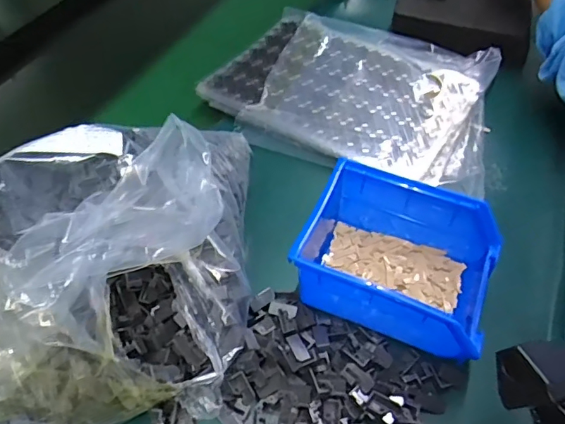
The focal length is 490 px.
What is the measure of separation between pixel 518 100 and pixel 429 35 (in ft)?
0.442

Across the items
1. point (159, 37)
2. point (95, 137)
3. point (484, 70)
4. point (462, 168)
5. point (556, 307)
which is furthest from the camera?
point (159, 37)

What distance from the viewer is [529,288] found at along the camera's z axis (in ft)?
1.303

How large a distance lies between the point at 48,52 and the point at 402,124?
17.97 inches

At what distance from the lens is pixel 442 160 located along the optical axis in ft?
1.556

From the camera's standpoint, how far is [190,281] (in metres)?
0.318

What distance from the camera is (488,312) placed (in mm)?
418

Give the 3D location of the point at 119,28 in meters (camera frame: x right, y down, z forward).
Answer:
(-0.216, -0.244, 0.660)

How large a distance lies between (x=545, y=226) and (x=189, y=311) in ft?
1.018

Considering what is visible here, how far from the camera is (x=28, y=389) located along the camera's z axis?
10.84 inches

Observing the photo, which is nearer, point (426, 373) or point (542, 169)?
point (426, 373)

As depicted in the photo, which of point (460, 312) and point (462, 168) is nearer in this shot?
point (460, 312)

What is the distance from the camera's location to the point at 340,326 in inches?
14.46

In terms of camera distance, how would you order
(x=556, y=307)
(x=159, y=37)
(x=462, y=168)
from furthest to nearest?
(x=159, y=37) > (x=462, y=168) > (x=556, y=307)

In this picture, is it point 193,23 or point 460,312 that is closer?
point 460,312

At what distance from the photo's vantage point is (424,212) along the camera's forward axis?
1.268 feet

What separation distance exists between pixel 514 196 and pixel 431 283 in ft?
0.453

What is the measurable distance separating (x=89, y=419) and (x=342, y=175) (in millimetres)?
242

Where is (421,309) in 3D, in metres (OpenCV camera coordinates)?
(0.088, 0.062, 0.306)

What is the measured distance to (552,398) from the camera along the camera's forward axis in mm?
224

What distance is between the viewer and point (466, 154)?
1.588ft

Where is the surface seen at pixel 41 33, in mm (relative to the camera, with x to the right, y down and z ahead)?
(-316, -234, 653)

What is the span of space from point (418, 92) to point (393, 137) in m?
0.071
